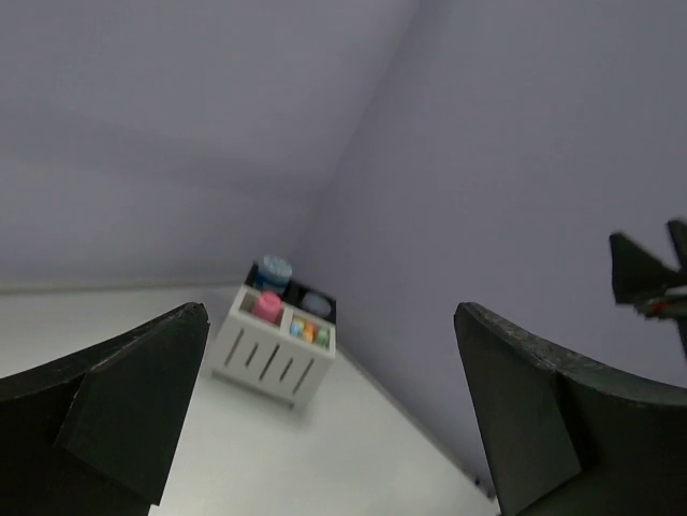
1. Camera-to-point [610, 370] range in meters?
0.085
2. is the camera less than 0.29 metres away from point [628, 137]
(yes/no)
No.
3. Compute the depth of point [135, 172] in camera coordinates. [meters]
0.704
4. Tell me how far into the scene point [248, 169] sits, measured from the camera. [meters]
0.871
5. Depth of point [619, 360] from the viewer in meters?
0.711
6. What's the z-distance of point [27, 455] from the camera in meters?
0.069
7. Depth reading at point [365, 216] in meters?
1.015
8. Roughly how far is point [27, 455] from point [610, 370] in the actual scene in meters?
0.109
